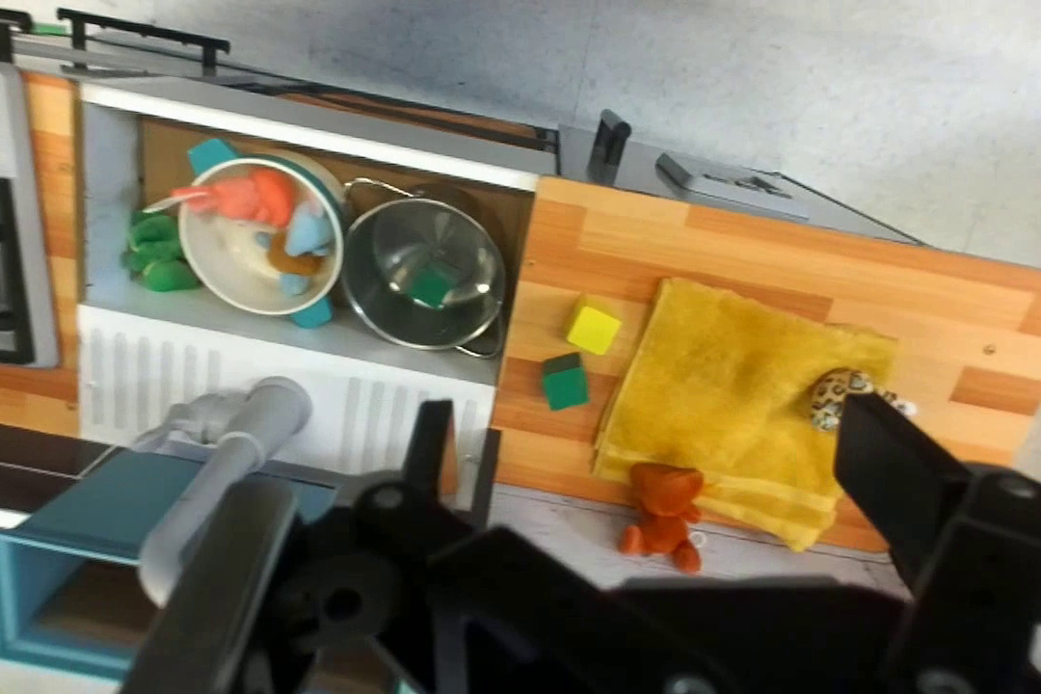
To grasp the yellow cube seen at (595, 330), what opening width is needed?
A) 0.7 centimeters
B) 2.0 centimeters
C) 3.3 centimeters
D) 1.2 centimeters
C
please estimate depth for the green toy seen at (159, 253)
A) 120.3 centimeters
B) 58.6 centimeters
B
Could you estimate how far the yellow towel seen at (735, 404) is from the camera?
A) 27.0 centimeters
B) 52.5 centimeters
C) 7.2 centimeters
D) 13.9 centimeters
B
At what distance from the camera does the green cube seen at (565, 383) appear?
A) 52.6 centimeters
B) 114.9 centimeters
A
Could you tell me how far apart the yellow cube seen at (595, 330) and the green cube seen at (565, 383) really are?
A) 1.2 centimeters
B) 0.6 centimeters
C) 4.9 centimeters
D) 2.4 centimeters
C
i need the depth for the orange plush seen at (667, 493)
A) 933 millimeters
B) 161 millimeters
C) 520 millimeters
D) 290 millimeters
C
